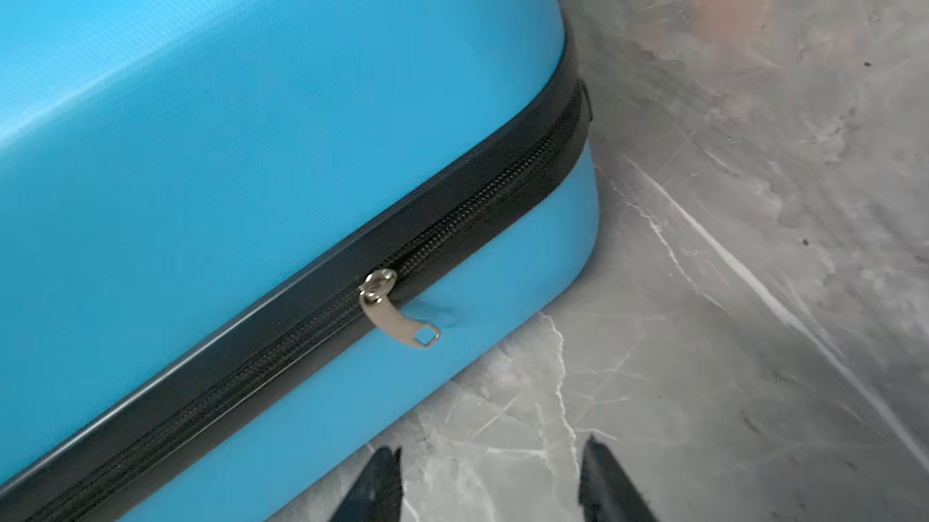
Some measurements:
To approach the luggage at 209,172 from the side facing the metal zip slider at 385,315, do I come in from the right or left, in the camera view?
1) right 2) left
1) right
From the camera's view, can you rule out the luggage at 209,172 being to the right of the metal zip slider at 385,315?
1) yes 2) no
1) yes
